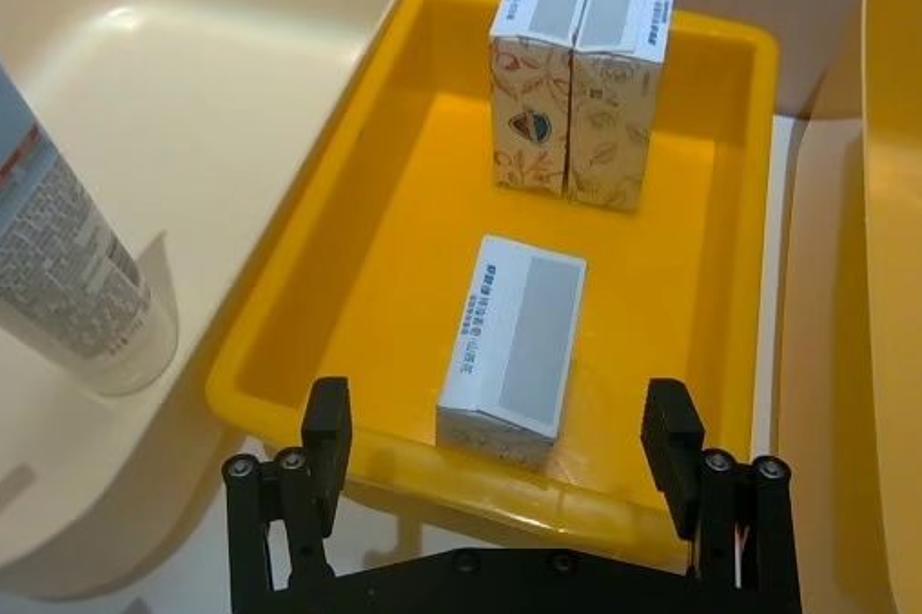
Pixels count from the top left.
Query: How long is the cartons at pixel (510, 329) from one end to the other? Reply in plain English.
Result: Around 6.5 centimeters, longest side.
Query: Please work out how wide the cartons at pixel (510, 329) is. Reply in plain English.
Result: Something like 3.4 centimeters.
